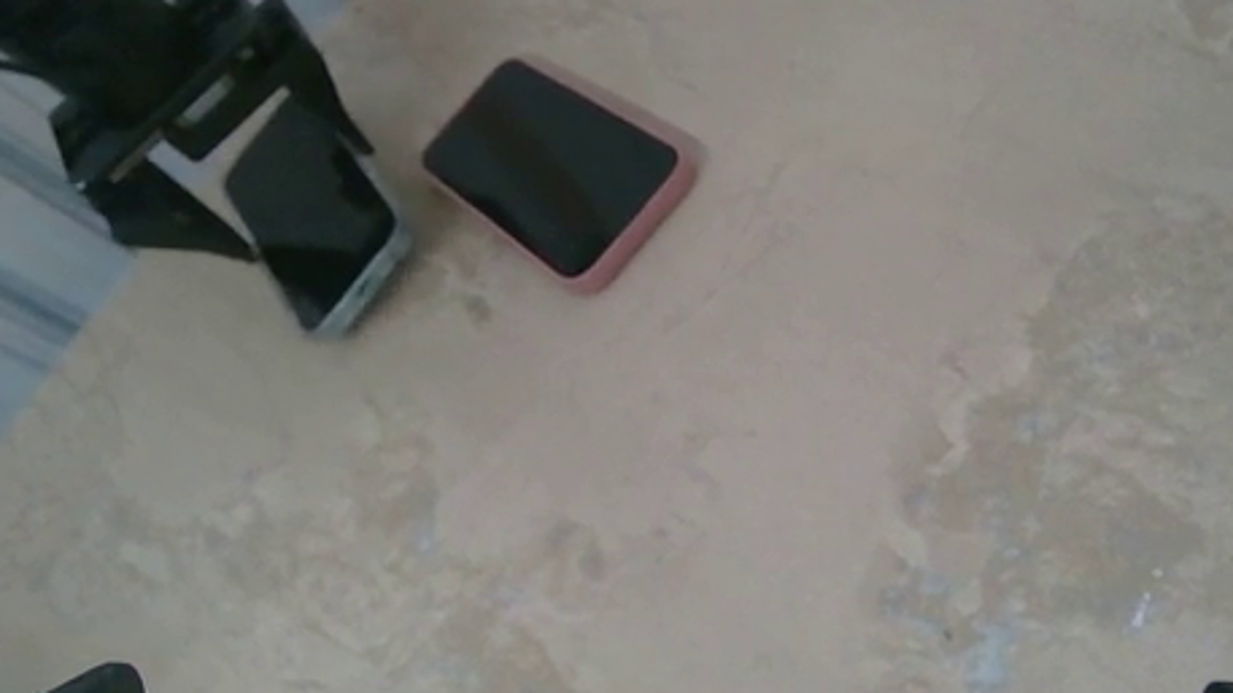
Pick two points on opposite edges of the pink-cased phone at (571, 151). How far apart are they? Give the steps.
True size ≈ 7.7 cm
Endpoints: (504, 234), (615, 98)
Size in the image = √((615 - 504)² + (234 - 98)²) = 176 px
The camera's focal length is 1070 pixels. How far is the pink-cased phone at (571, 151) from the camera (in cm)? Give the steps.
Distance from the camera = focal length × true size / size in the image = 1070 × 7.7 / 176 = 46.8 cm
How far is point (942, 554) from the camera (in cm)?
31.5
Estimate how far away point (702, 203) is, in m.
0.426
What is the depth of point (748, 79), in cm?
44.4
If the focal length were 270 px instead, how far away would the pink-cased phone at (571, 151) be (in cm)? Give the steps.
Distance from the camera = focal length × true size / size in the image = 270 × 7.7 / 176 = 11.8 cm
